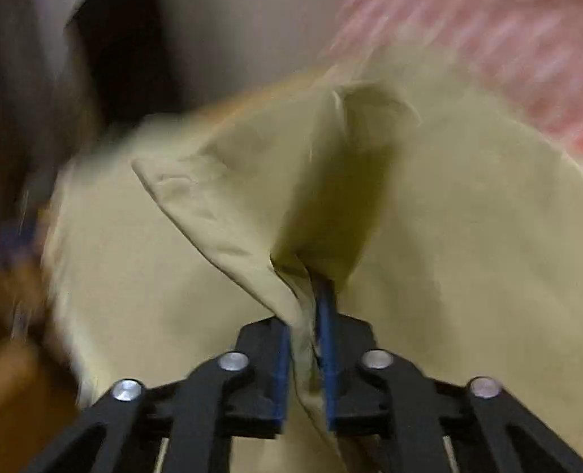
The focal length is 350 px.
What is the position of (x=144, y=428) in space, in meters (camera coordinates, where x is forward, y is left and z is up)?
(0.065, 0.033, -0.044)

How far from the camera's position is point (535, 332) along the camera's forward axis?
0.438 ft

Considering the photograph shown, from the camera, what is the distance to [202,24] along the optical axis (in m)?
0.871

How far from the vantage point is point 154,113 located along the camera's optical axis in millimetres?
930

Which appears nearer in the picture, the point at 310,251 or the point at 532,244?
the point at 310,251

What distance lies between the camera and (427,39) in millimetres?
358

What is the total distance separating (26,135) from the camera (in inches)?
60.54

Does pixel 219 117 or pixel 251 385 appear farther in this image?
pixel 219 117

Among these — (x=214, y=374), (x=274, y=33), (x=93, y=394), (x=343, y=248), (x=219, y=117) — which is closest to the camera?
(x=214, y=374)

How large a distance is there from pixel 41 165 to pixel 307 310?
219.3 cm

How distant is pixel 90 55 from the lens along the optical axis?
996 mm

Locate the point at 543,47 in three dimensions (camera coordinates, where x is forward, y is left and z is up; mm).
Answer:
(264, -276, 202)

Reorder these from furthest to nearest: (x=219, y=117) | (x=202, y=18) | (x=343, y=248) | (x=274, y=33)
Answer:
(x=202, y=18) → (x=274, y=33) → (x=219, y=117) → (x=343, y=248)

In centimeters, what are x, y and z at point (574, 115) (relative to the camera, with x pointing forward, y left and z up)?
(26.4, -30.2, 12.3)

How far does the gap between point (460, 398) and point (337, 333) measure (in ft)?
0.123

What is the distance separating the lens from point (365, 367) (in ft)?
0.253

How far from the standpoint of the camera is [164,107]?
0.893 meters

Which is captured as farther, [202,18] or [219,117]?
[202,18]

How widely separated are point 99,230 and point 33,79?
196.2 cm

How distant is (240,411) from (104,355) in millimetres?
142

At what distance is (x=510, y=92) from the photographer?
0.309 metres

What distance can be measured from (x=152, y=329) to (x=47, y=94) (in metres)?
2.102

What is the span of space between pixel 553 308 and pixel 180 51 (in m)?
1.212
